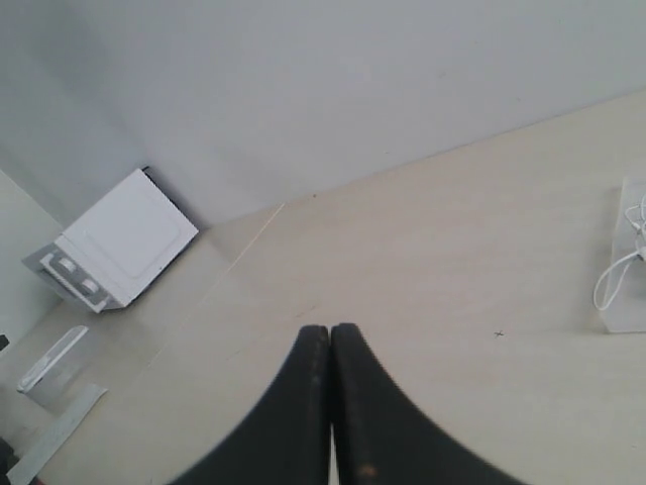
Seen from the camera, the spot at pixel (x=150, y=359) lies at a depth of 93 centimetres.
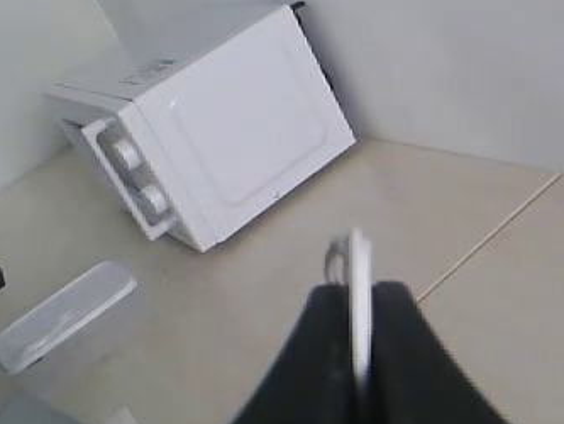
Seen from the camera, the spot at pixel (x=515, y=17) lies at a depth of 87 centimetres.
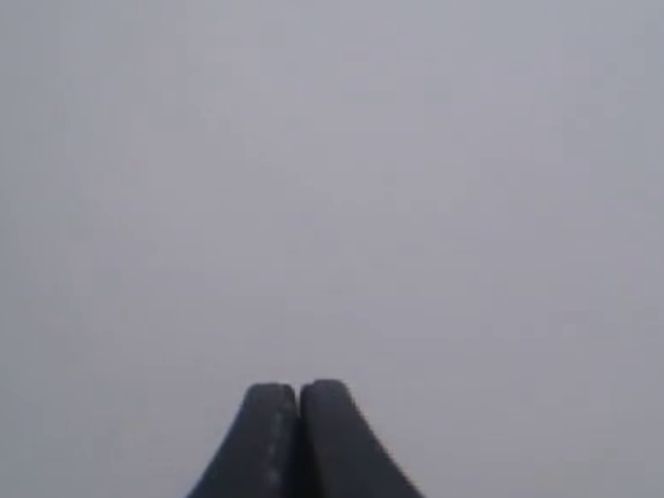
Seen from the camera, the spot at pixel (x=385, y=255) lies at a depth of 65 centimetres.
